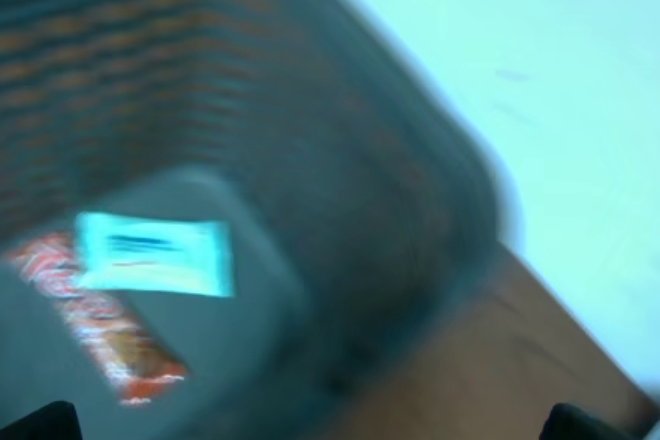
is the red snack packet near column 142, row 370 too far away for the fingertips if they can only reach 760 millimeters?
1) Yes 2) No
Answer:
2) No
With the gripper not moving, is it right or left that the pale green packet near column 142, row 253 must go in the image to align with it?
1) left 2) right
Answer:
2) right
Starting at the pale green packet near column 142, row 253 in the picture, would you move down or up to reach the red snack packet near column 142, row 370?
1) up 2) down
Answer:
2) down
